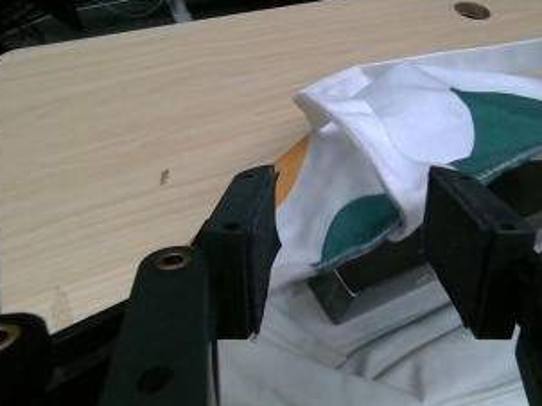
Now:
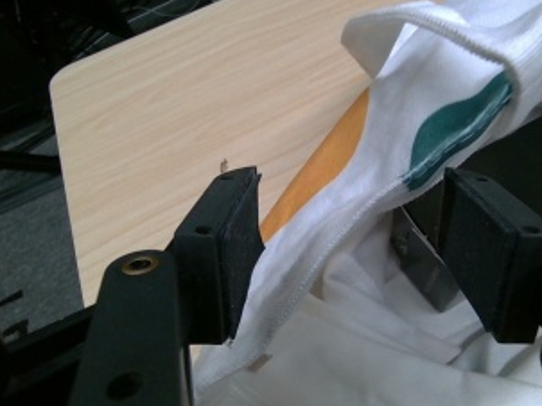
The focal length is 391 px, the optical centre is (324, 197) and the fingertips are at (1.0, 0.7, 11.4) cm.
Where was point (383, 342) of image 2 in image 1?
[285, 347]
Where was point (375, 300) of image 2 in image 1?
[282, 312]
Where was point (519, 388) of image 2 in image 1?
[383, 389]
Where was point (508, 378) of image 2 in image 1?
[378, 381]
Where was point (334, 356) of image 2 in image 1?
[241, 352]
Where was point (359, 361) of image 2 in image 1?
[261, 358]
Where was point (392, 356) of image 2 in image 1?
[290, 359]
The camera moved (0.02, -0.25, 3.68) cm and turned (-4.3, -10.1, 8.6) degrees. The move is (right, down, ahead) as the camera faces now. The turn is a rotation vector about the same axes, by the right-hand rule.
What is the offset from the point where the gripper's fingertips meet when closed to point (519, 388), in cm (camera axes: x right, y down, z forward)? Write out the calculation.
Match in image 1: (383, 389)
Lens distortion: small
Corrected for the turn = (383, 389) rotated by (4.3, 10.1, -8.6) degrees = (480, 346)
Shift in y = 346 - 388 = -42 px
Pixels from centre = 346 - 197 = 149 px
Depth = (focal length * move down - pixels from centre * move ahead) / shift = (391 * (-0.25) - 149 * 3.68) / (-42) = (-97.75 - 548.32) / (-42) = -646.07 / (-42) = 15.4 cm
Right of the camera = (x - centre x) * depth / focal length = (519 - 324) * 15.4 / 391 = 7.7 cm
Down from the camera = (y - centre y) * depth / focal length = (388 - 197) * 15.4 / 391 = 7.5 cm
Offset = (right, down, depth) - fingertips = (7.7, 7.5, 15.4) - (1.0, 0.7, 11.4) = (6.7, 6.8, 4.0) cm
Between the fingers? no
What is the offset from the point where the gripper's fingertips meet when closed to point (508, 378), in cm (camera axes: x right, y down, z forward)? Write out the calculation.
Match in image 1: (378, 381)
Lens distortion: small
Corrected for the turn = (378, 381) rotated by (4.3, 10.1, -8.6) degrees = (473, 339)
Shift in y = 339 - 378 = -39 px
Pixels from centre = 339 - 197 = 142 px
Depth = (focal length * move down - pixels from centre * move ahead) / shift = (391 * (-0.25) - 142 * 3.68) / (-39) = (-97.75 - 522.56) / (-39) = -620.31 / (-39) = 15.9 cm
Right of the camera = (x - centre x) * depth / focal length = (508 - 324) * 15.9 / 391 = 7.5 cm
Down from the camera = (y - centre y) * depth / focal length = (378 - 197) * 15.9 / 391 = 7.4 cm
Offset = (right, down, depth) - fingertips = (7.5, 7.4, 15.9) - (1.0, 0.7, 11.4) = (6.5, 6.7, 4.5) cm
Between the fingers? no
